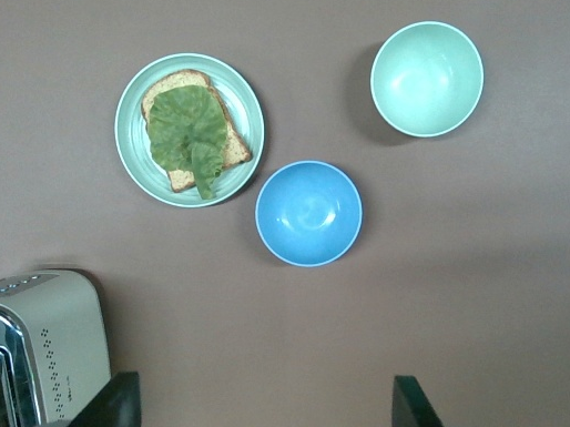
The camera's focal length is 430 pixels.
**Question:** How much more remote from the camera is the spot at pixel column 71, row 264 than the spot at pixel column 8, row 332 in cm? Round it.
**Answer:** 18 cm

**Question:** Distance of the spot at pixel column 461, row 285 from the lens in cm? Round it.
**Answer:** 60 cm

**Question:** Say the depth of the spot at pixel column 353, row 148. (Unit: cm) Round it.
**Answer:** 59 cm

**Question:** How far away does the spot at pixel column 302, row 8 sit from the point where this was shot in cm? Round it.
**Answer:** 58 cm

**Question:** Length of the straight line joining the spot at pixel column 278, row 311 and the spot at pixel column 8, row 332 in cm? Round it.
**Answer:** 33 cm

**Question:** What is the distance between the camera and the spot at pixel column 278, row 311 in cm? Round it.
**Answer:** 62 cm

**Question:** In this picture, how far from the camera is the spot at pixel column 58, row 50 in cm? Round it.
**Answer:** 60 cm

